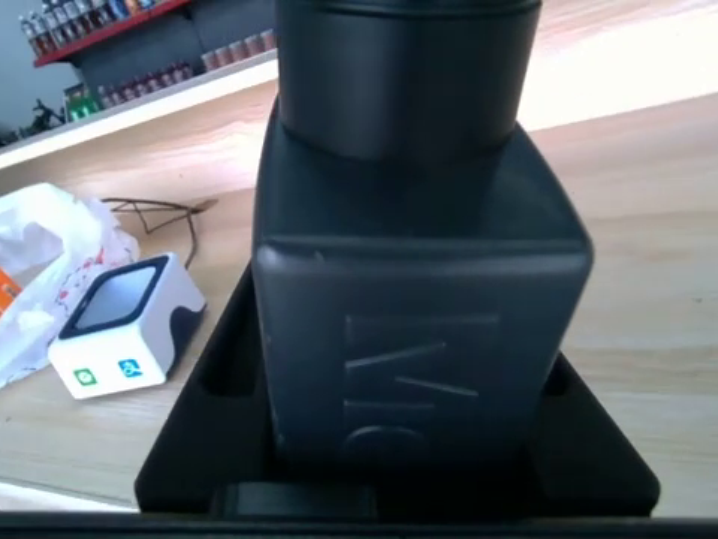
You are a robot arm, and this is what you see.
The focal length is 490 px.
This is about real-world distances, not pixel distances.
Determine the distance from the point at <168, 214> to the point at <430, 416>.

77.6 centimeters

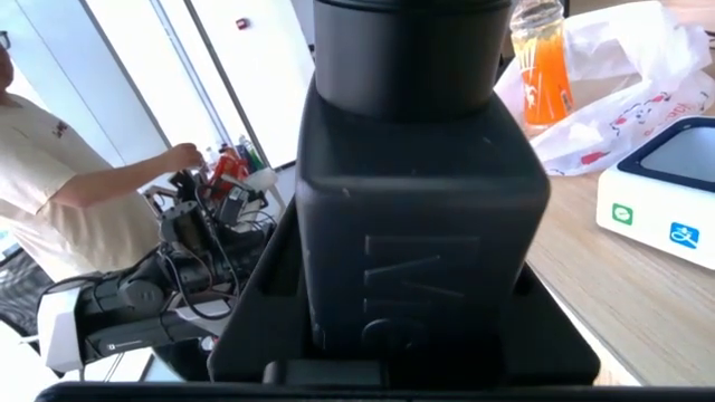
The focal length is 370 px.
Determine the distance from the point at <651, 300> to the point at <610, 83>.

43.8 centimeters

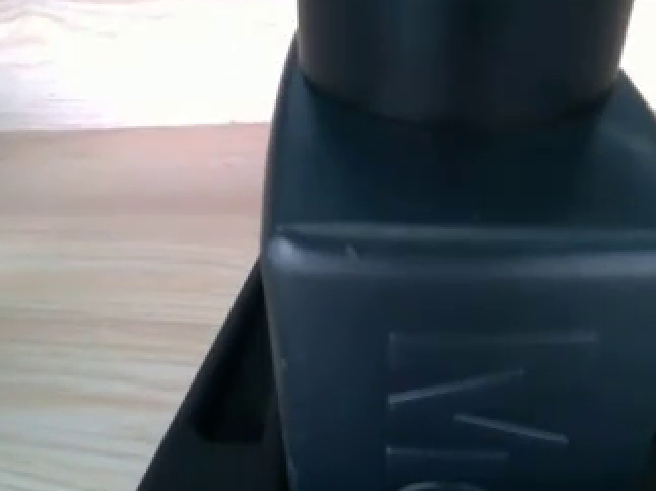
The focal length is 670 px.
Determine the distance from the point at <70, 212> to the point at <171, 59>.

13.6 centimeters

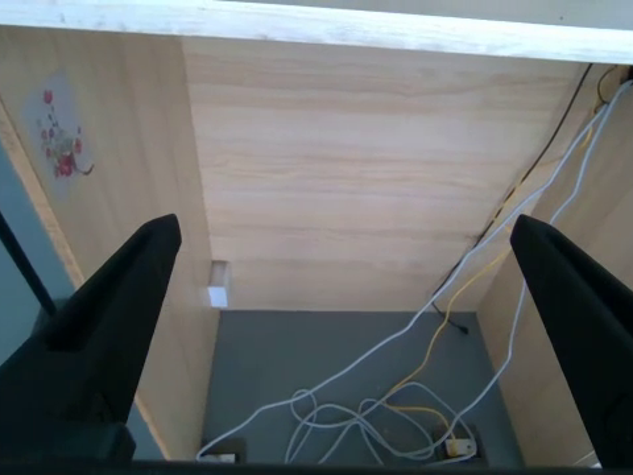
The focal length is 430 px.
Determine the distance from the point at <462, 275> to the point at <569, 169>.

37.9 centimeters

